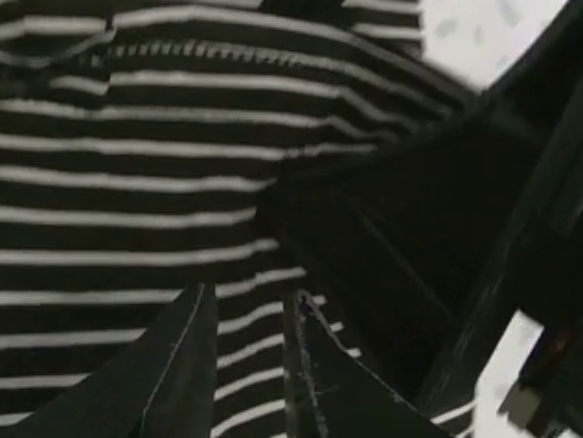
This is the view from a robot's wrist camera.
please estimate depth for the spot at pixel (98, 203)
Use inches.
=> 7.5
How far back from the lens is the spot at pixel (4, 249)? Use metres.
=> 0.176
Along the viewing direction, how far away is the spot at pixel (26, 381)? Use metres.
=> 0.181
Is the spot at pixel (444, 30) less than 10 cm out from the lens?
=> no
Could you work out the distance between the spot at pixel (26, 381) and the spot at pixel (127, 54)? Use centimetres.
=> 8.8
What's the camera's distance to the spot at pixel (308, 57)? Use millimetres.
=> 212
